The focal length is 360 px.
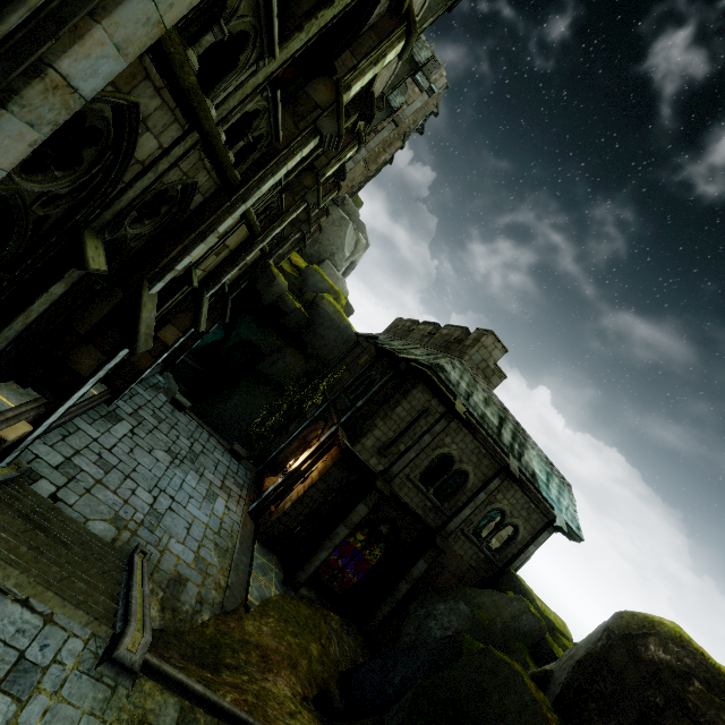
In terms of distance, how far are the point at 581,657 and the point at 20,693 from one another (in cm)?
1019

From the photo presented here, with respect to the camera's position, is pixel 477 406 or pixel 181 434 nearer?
pixel 477 406

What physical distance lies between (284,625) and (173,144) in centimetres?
1293

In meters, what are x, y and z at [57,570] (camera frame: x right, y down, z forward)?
(-5.35, 3.64, 6.35)

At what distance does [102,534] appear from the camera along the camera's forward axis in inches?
376

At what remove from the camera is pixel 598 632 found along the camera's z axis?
835cm

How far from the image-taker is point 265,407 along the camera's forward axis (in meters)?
24.0

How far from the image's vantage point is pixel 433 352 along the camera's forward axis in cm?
1812

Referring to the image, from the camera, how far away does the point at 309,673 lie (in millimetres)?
10250

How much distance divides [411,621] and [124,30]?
17.8 meters

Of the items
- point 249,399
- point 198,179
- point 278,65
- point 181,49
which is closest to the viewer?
point 181,49

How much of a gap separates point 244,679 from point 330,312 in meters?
21.4

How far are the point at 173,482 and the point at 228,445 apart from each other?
19.7 feet

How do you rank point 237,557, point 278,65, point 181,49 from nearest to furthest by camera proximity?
point 181,49 < point 278,65 < point 237,557

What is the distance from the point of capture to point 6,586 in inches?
204

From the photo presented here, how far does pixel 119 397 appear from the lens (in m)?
13.9

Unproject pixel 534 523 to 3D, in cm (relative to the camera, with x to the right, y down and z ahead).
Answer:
(782, 735, 1652)

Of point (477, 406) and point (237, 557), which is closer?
point (237, 557)

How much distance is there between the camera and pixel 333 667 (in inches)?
444

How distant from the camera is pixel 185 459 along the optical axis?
605 inches

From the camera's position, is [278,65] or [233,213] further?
[233,213]

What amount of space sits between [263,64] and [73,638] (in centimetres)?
888

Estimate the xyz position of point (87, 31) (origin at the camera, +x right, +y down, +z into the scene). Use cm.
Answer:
(-193, -233, 255)
